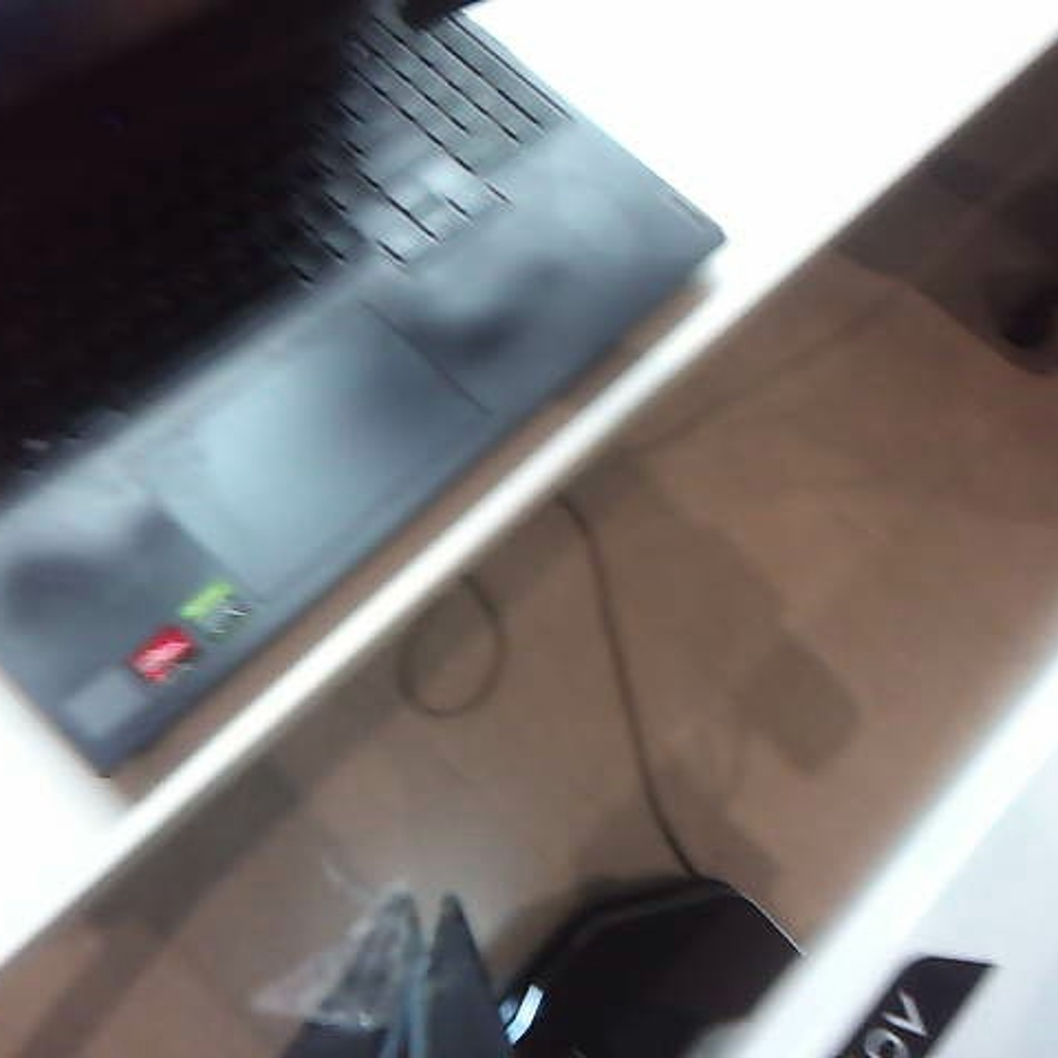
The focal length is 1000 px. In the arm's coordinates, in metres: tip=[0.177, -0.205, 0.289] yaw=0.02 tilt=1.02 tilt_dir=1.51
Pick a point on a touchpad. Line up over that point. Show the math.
Touchpad: pixel (305, 468)
Spot straight below the gripper: (374, 1038)
Offset right in the image: about -0.044 m
Offset up in the image: about 0.194 m
Image right, in the arm's axes = (cos(yaw), sin(yaw)) = (cos(0.02), sin(0.02)) = (1.000, 0.020)
Image up, in the arm's axes = (-sin(yaw), cos(yaw)) = (-0.020, 1.000)
Move = offset right * image right + offset up * image up = -0.044 * (1.000, 0.020) + 0.194 * (-0.020, 1.000) = (-0.048, 0.193) m
New position = tip + move = (0.177, -0.205) + (-0.048, 0.193) = (0.129, -0.012) m
Length of the move = sqrt((-0.048)^2 + 0.193^2) = 0.199 m
Already lined up (within 0.02 m)? 0.199 >= 0.02, so no
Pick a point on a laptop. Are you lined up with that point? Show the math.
Laptop: pixel (177, 287)
Spot straight below the gripper: (374, 1038)
Offset right in the image: about -0.105 m
Offset up in the image: about 0.271 m
Image right, in the arm's axes = (cos(yaw), sin(yaw)) = (cos(0.02), sin(0.02)) = (1.000, 0.020)
Image up, in the arm's axes = (-sin(yaw), cos(yaw)) = (-0.020, 1.000)
Move = offset right * image right + offset up * image up = -0.105 * (1.000, 0.020) + 0.271 * (-0.020, 1.000) = (-0.110, 0.269) m
New position = tip + move = (0.177, -0.205) + (-0.110, 0.269) = (0.067, 0.064) m
Length of the move = sqrt((-0.110)^2 + 0.269^2) = 0.291 m
Lined up (within 0.02 m)? 0.291 >= 0.02, so no
